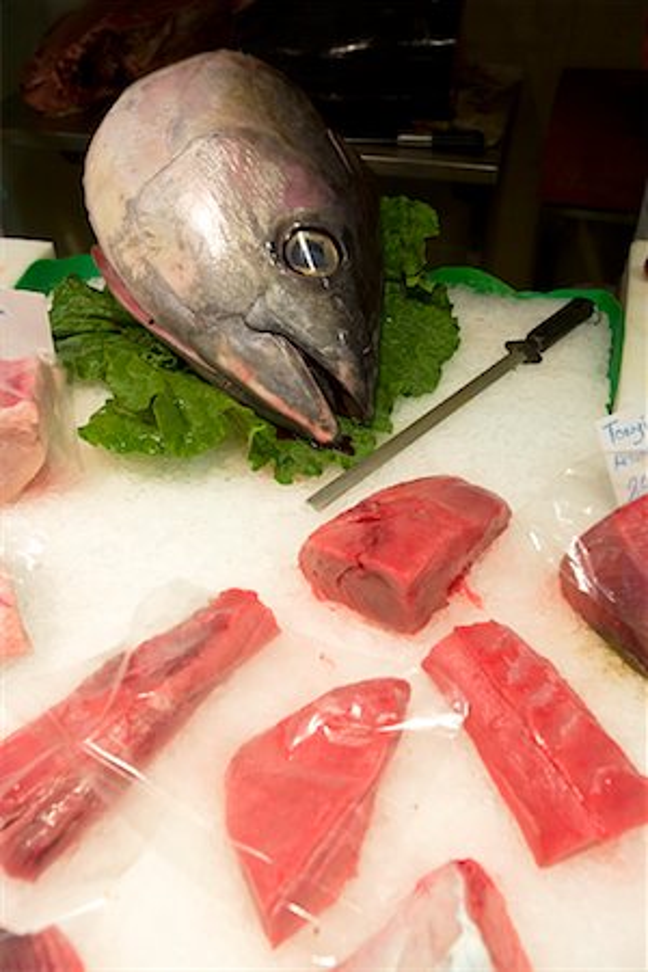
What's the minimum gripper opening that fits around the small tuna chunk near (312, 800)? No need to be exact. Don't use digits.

eleven centimetres

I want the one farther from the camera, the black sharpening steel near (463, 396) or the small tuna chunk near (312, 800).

the black sharpening steel

